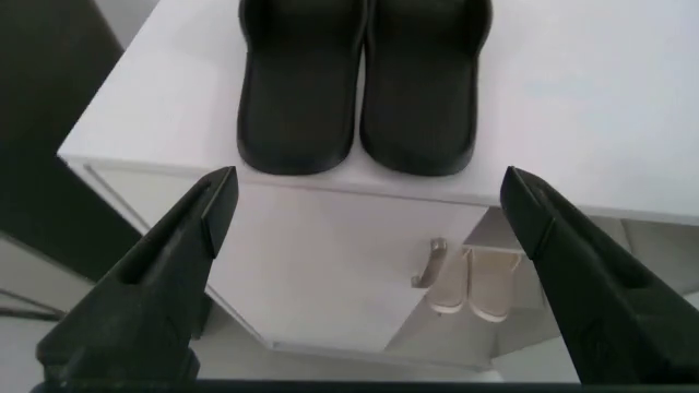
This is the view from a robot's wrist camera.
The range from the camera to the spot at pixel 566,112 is twenty-six centimetres.
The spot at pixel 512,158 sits twenty-five centimetres from the camera.
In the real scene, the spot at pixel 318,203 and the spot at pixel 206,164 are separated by eight centimetres, point to point.
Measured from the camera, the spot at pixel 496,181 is twenty-four centimetres away.
